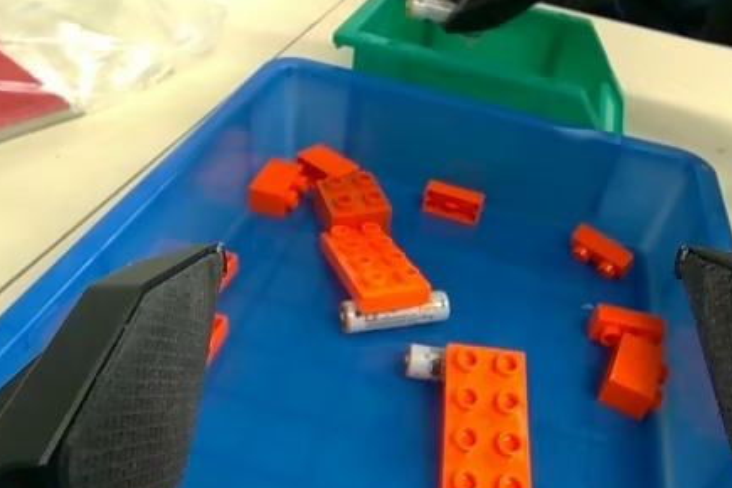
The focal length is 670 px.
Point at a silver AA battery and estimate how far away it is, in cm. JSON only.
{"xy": [434, 312], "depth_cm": 28.7}
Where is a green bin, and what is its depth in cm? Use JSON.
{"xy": [416, 53], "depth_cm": 35.2}
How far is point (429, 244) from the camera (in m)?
0.339
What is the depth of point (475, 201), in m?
0.352
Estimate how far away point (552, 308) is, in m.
0.312
